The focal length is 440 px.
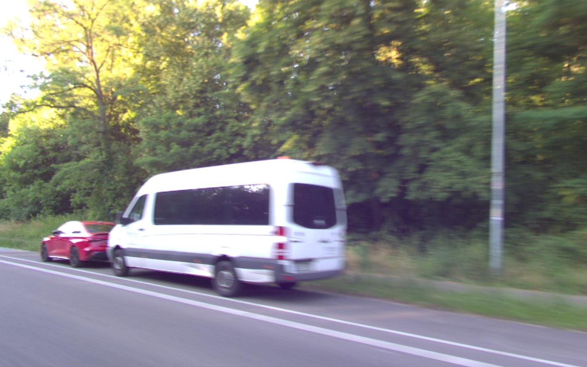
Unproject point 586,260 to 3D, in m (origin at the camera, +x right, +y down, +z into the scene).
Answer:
(7.04, 1.80, 10.46)

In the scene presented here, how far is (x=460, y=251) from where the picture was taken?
12.3 meters

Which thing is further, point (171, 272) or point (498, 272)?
point (498, 272)

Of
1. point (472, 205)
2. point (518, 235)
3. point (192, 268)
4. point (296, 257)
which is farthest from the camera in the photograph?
point (472, 205)

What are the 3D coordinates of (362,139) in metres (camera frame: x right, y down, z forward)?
(2.04, -1.26, 13.06)

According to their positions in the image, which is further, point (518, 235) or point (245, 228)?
point (518, 235)

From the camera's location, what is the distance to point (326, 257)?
8267mm

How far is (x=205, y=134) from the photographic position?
24.2 meters

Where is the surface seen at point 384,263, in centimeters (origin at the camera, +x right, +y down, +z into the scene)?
(274, 236, 1320)

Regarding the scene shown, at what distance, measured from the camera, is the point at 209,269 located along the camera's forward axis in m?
8.78

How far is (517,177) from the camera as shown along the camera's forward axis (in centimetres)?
1213

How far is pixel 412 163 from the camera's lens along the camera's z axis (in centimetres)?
1283

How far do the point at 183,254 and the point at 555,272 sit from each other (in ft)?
28.4

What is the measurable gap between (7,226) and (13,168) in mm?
8797

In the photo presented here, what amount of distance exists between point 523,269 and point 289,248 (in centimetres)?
631

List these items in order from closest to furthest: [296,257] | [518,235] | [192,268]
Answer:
[296,257] < [192,268] < [518,235]

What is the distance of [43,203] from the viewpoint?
122 feet

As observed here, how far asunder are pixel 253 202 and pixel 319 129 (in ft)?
21.6

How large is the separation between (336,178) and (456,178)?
4174mm

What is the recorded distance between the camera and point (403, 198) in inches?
571

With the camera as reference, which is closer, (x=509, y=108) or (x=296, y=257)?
(x=296, y=257)

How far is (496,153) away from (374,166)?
11.0ft

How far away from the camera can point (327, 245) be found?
8338 mm
